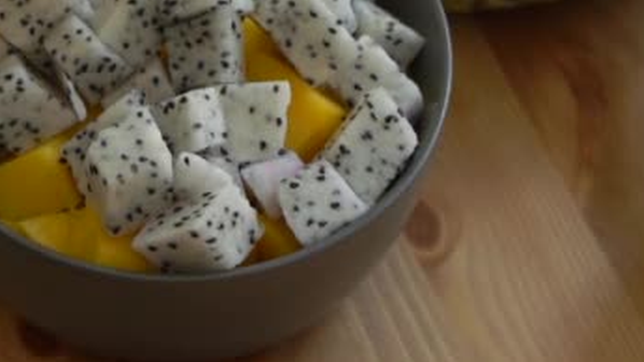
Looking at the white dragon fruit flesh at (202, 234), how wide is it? 1.9 centimetres.
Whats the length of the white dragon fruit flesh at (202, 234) 3.2 centimetres.
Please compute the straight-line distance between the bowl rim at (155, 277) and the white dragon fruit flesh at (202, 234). 1.6 centimetres.
